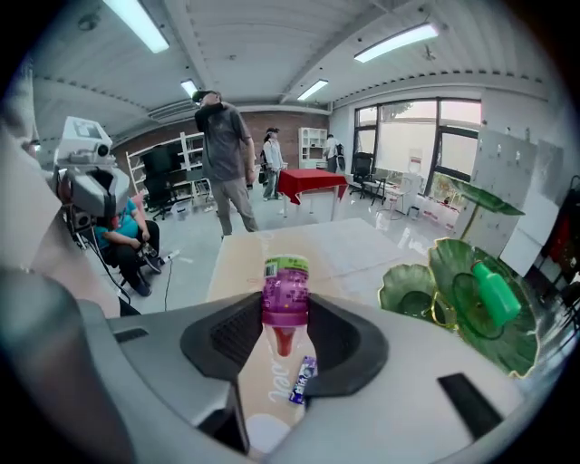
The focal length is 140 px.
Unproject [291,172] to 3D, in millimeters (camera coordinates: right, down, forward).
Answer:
(50, -737, 1737)

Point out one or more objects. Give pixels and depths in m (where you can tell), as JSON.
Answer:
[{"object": "small purple packet", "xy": [304, 380]}, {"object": "bottle", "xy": [285, 293], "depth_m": 0.095}]

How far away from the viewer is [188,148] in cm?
323.1

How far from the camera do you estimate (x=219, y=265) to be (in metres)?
0.372

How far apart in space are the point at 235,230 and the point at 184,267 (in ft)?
3.007

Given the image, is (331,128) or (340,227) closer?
(340,227)

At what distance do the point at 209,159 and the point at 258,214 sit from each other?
158.1 cm

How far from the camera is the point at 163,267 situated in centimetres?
133.7

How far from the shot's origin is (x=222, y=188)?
3.883 feet

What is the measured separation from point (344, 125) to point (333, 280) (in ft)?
16.952

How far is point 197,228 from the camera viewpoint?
2.177 meters

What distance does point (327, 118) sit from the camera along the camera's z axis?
413.8 centimetres

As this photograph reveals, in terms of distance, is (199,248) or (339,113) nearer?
(199,248)

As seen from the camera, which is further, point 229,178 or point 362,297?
point 229,178

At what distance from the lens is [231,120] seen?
89.5 centimetres

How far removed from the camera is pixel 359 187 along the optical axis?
3.647 m

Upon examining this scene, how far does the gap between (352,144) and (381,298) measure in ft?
16.741

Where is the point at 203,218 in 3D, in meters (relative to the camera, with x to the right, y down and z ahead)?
(-1.688, -0.191, 2.503)
